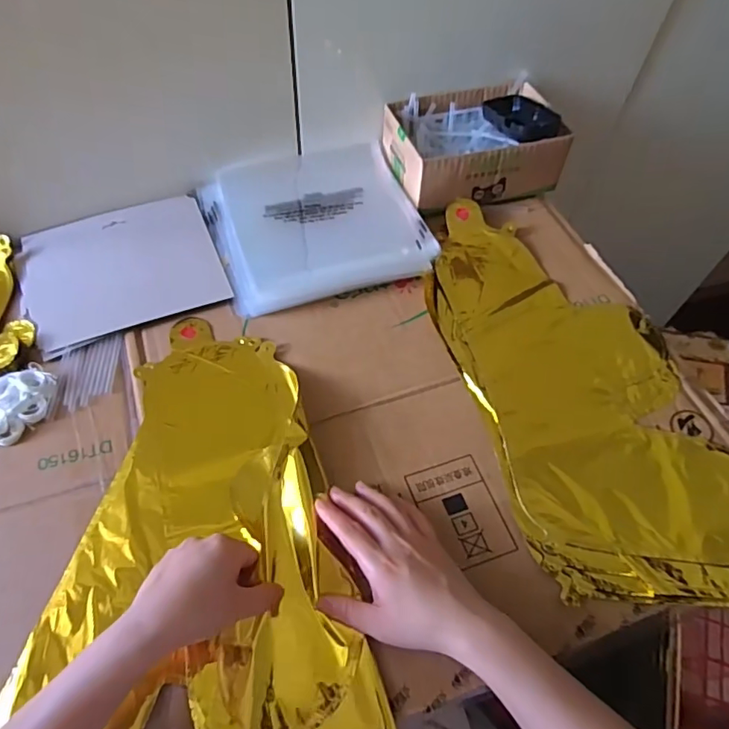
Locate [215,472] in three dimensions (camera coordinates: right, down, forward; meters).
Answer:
(-0.132, 0.097, 0.460)

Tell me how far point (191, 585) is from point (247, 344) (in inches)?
10.14

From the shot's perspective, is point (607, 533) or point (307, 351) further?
point (307, 351)

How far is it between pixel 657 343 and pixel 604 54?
394 millimetres

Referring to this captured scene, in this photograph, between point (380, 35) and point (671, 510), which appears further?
point (380, 35)

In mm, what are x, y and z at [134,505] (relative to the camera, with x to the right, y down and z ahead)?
(-197, 122, 437)

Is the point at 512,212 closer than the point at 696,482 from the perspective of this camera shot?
No

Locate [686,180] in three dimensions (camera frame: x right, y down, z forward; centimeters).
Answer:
(83.0, -46.9, 147.6)

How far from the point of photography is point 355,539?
15.37 inches

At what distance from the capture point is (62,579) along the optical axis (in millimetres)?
402

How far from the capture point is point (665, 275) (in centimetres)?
155.2

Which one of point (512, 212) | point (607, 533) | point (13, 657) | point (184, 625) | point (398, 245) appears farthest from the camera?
point (512, 212)

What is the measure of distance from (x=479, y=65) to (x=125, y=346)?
1.734 ft

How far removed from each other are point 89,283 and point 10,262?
0.329 ft

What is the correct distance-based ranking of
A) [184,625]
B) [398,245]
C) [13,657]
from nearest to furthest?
[184,625], [13,657], [398,245]

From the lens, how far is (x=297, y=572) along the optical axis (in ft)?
1.329

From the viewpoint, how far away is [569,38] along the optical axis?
693mm

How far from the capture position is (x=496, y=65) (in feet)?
2.245

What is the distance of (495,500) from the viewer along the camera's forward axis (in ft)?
1.508

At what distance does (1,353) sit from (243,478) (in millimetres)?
283

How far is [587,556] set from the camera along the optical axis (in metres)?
0.440

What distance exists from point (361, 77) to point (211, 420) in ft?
1.489

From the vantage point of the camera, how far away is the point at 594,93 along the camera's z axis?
0.764m
